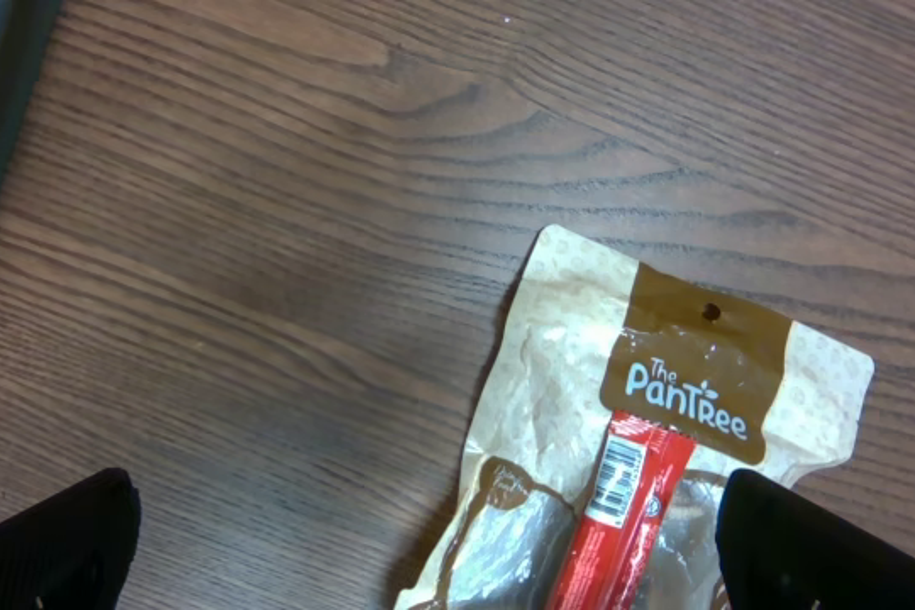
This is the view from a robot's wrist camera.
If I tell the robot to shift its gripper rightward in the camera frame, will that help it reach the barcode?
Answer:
yes
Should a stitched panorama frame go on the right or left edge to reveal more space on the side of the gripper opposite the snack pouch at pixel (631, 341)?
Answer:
left
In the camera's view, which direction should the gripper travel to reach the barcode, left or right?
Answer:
right
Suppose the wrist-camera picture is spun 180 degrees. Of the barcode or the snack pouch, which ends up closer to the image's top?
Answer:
the barcode
